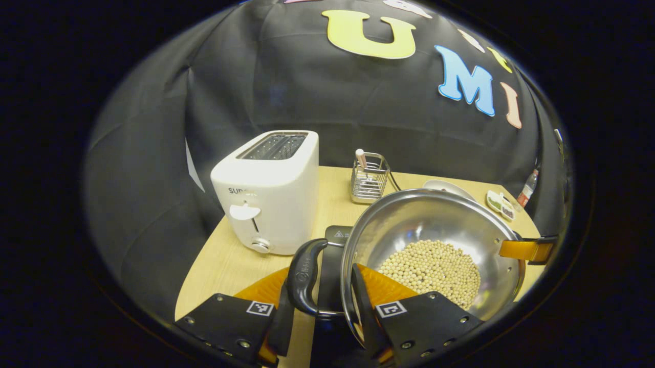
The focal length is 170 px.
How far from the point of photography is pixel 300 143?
287 mm

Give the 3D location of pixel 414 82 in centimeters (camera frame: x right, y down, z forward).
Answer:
(29.4, -40.2, 38.0)

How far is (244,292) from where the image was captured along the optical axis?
0.078m

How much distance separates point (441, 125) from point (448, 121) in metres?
0.044

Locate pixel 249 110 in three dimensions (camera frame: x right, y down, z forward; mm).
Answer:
(-259, -291, 447)

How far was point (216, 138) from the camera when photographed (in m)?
0.478

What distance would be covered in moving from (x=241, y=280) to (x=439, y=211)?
0.332m

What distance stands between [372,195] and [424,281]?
26.9cm

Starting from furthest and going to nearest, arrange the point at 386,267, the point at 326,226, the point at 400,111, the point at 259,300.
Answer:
the point at 400,111, the point at 326,226, the point at 386,267, the point at 259,300

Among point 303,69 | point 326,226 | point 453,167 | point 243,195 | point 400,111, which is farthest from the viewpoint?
point 453,167

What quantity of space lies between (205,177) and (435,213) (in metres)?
0.785

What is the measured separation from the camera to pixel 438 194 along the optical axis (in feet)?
0.674

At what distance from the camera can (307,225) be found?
241mm

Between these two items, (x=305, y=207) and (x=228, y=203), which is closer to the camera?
(x=228, y=203)

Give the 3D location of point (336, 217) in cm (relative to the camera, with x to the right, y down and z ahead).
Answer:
(2.1, 7.5, 34.8)

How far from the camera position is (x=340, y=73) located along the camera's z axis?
0.386 m

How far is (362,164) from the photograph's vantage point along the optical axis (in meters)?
0.327

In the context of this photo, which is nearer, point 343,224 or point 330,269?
point 330,269

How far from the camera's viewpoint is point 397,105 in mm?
439

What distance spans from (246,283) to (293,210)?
162 mm

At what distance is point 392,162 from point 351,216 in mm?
333

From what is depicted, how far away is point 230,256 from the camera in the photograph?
0.743ft
